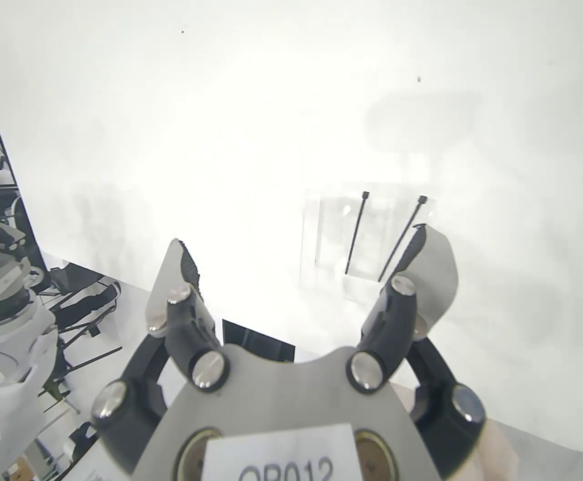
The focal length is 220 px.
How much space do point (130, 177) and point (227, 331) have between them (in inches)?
26.81

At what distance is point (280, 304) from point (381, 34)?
0.908 ft

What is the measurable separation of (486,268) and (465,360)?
0.304 feet

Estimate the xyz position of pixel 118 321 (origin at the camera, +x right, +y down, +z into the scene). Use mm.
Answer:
(-1720, 899, 1946)

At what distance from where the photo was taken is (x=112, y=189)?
0.336 m

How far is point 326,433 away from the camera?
48mm

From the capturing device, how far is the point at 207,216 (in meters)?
0.270

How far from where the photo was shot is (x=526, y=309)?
0.538ft

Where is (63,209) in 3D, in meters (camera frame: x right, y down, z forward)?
(-0.482, -0.039, 0.415)

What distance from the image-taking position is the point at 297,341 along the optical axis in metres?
0.263

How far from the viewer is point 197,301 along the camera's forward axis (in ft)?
0.270

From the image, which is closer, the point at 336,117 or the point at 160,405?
the point at 160,405

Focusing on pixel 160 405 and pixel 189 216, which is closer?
pixel 160 405

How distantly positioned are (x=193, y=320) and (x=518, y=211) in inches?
8.69

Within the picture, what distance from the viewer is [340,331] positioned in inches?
9.24

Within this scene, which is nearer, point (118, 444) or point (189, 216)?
point (118, 444)

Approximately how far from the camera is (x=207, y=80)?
222 mm

